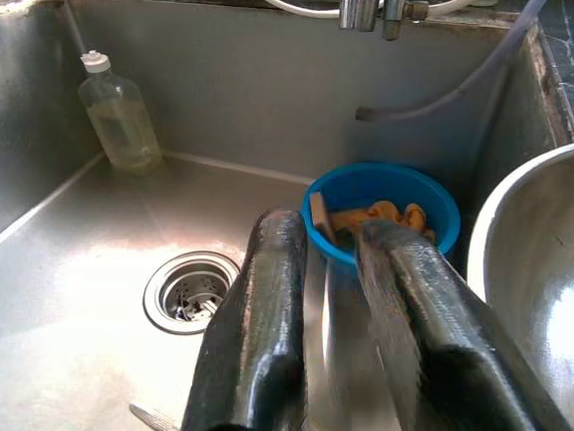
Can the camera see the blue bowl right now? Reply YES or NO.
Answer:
YES.
